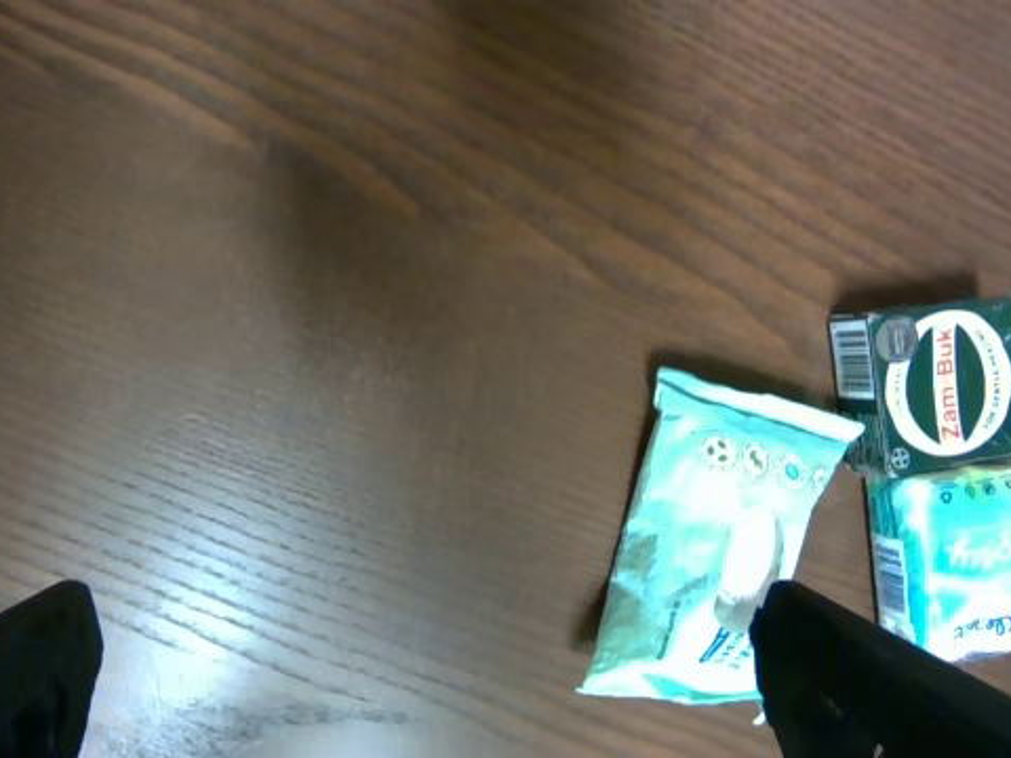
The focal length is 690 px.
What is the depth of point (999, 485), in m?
0.256
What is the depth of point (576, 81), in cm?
25.8
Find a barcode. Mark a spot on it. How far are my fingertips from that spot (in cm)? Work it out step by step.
Where the fingertips would meet: at (413, 622), depth ≈ 9.5 cm
Barcode: at (847, 329), depth ≈ 26.7 cm
Forward = object depth - fingertip depth = 26.7 - 9.5 = 17.2 cm
Right of the fingertips ≈ 16.9 cm
Down from the fingertips ≈ -5.4 cm
Distance = sqrt(forward^2 + right^2 + down^2) = sqrt(17.2^2 + 16.9^2 + (-5.4)^2) = 24.7 cm
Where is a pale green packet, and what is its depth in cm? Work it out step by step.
Pixel: (744, 453)
Edge pixels: (685, 701), (762, 395)
Size in the image = sqrt((762 - 685)^2 + (701 - 395)^2) = 316 px
Actual size ≈ 11.6 cm
Depth = focal length * actual size / size in the image = 690 * 11.6 / 316 = 25.3 cm
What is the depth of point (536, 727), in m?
0.269
